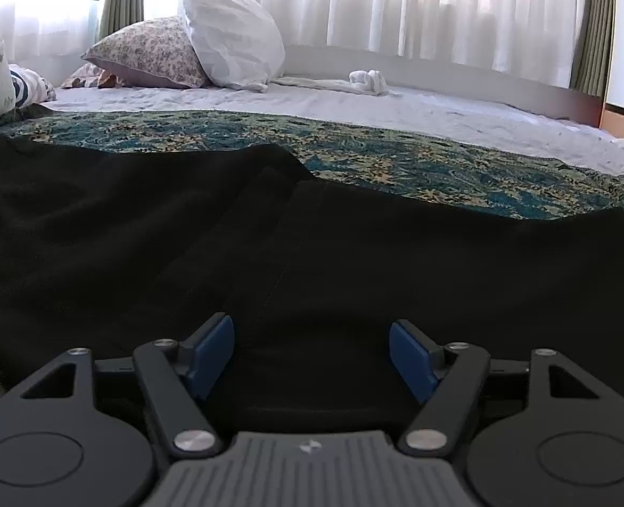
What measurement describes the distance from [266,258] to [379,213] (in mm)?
77

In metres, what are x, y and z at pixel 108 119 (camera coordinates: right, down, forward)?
(-0.349, -0.226, 0.590)

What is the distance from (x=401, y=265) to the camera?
0.196 meters

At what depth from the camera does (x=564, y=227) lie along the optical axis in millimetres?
212

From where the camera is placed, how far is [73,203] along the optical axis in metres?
0.229

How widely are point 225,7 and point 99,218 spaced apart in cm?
104.0

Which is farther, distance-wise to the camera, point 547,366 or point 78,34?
point 78,34

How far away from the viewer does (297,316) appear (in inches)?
6.29

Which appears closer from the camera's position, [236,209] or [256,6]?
[236,209]

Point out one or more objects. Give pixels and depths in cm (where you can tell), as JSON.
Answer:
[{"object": "teal patterned bedspread", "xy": [424, 169], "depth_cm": 42.7}, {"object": "white sheet", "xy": [424, 110]}]

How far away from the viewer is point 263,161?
287mm

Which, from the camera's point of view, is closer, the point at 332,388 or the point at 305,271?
the point at 332,388

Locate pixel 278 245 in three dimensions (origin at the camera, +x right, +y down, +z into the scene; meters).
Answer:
(-0.017, -0.004, 0.203)

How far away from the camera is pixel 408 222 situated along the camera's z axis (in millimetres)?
227

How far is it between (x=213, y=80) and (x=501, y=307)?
1.107 metres

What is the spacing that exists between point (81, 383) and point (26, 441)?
2.1 centimetres

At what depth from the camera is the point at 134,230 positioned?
0.213m

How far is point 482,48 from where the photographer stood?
4.741 ft
